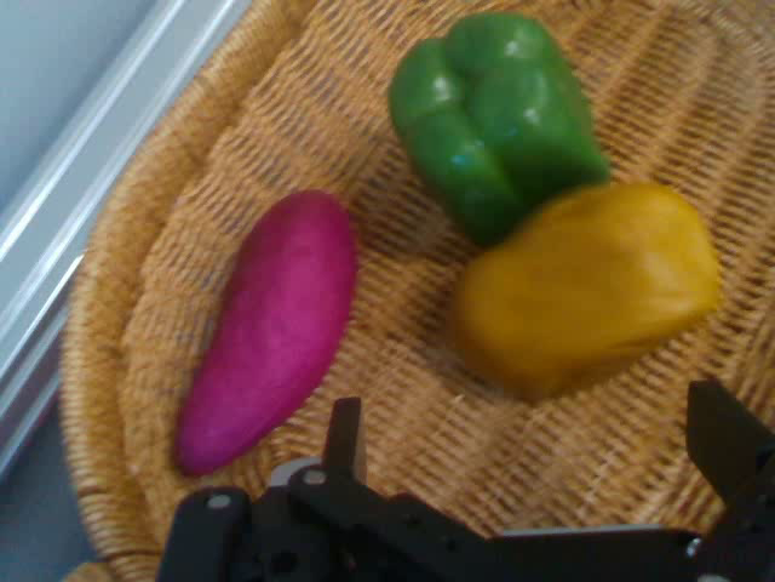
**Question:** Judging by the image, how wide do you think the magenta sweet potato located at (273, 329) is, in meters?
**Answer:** 0.043 m

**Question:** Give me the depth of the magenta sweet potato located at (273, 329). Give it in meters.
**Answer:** 0.250 m

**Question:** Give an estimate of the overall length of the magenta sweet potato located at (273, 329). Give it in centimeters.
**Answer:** 10.4 cm

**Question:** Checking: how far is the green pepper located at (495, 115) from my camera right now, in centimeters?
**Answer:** 23.3 cm

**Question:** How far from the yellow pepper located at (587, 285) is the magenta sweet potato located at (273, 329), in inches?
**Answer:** 4.1 in

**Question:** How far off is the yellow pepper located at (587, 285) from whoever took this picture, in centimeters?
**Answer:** 23.2 cm

